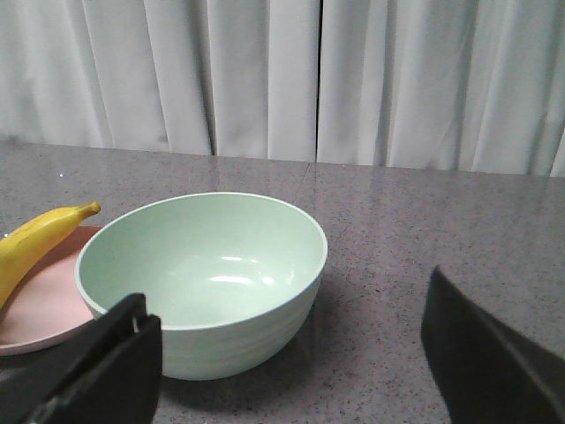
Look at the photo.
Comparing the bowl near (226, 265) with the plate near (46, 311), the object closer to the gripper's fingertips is the bowl.
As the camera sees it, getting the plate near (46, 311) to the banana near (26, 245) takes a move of 42 mm to the left, 60 mm up and 41 mm forward.
